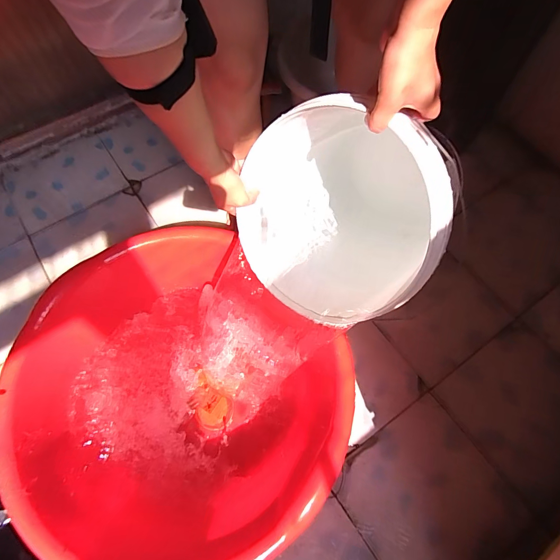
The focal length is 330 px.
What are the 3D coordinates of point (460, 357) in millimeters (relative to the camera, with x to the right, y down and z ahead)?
(427, 187, 785)

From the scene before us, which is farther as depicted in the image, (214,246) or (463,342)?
(463,342)

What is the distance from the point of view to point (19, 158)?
3.304ft

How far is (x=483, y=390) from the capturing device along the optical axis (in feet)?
2.462

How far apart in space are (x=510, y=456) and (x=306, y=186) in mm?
700

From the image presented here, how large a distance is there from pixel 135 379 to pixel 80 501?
0.238 metres

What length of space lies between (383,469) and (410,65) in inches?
27.15

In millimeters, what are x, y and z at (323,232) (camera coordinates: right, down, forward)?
(85, -90, 660)

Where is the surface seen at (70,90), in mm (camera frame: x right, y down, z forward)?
(-606, -545, 993)

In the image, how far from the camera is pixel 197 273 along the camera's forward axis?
30.03 inches

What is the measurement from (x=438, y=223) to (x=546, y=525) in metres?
0.657

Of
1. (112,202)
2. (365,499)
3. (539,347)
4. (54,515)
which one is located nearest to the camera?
(54,515)

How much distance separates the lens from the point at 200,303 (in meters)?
0.749

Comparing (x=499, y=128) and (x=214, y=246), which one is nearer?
(x=214, y=246)

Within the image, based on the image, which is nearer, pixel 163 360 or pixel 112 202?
pixel 163 360

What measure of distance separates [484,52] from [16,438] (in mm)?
1094

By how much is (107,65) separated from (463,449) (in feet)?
2.837

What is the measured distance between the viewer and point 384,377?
75.2 centimetres

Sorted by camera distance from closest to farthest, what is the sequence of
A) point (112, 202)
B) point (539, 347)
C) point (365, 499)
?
1. point (365, 499)
2. point (539, 347)
3. point (112, 202)

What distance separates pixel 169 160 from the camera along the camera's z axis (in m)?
1.027

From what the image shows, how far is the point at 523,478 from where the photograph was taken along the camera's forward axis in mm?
659

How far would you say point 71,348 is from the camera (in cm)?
64.8

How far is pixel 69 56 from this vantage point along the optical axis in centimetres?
94.1
